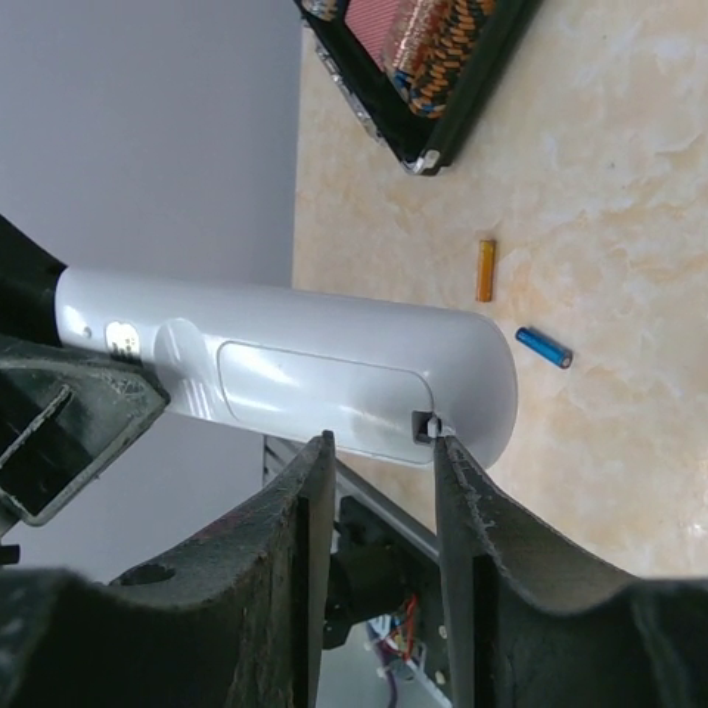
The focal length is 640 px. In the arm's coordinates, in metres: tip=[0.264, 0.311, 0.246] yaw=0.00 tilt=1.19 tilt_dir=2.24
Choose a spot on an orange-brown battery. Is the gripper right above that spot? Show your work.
Orange-brown battery: pixel (486, 244)
Going straight down, the gripper lands at: (402, 444)
Error right in the image ≈ -0.216 m (measured parallel to the ground, though from here the point appears right of the landing spot)
Error up in the image ≈ 0.084 m
Image right, in the arm's axes = (cos(yaw), sin(yaw)) = (cos(0.00), sin(0.00)) = (1.000, 0.000)
Image up, in the arm's axes = (-sin(yaw), cos(yaw)) = (0.000, 1.000)
Move = error right × image right + error up × image up = -0.216 × (1.000, 0.000) + 0.084 × (0.000, 1.000) = (-0.216, 0.084) m
Goal = tip + move = (0.264, 0.311) + (-0.216, 0.084) = (0.048, 0.395) m
Distance to move = √((-0.216)² + 0.084²) = 0.232 m
Lined up (within 0.02 m)? 0.232 ≥ 0.02, so no
